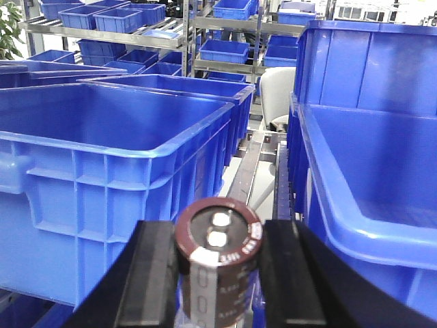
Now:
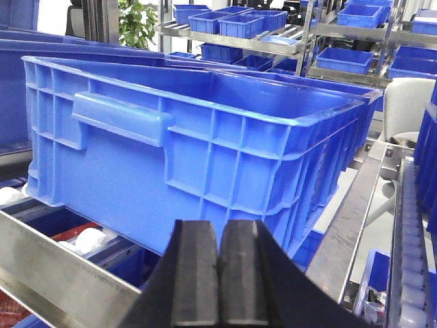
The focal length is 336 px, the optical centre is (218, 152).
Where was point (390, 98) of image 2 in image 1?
[265, 88]
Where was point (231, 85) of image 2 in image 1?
[108, 96]
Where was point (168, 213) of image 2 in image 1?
[45, 256]
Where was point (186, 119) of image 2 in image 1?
[46, 160]
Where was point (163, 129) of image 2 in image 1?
[21, 174]
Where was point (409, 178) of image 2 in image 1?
[283, 162]
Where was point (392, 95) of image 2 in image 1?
[266, 84]
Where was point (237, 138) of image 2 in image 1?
[103, 174]
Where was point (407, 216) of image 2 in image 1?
[282, 198]
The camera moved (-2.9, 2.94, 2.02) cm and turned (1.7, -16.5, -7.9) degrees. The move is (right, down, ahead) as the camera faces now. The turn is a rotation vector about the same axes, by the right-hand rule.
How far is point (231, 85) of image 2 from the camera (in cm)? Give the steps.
In image 1: (108, 96)
Lens distortion: small
With the camera's turn undone = (108, 96) rotated by (-1.7, 16.5, 7.9) degrees = (216, 101)
Parallax in y = 101 - 85 = 16 px
Pixels from centre = 101 - 152 = -51 px
Depth = (focal length * move down - pixels from centre * move ahead) / parallax = (336 * 2.94 - (-51) * 2.02) / 16 = (987.84 - (-103.02)) / 16 = 1090.86 / 16 = 68.2 cm
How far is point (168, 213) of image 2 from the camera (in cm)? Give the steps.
In image 1: (45, 256)
Lens distortion: small
With the camera's turn undone = (45, 256) rotated by (-1.7, 16.5, 7.9) degrees = (141, 240)
Parallax in x = 141 - 168 = -27 px
Pixels from centre = 141 - 218 = -77 px
Depth = (focal length * move right - pixels from centre * move ahead) / parallax = (336 * (-2.9) - (-77) * 2.02) / (-27) = (-974.4 - (-155.54)) / (-27) = -818.86 / (-27) = 30.3 cm
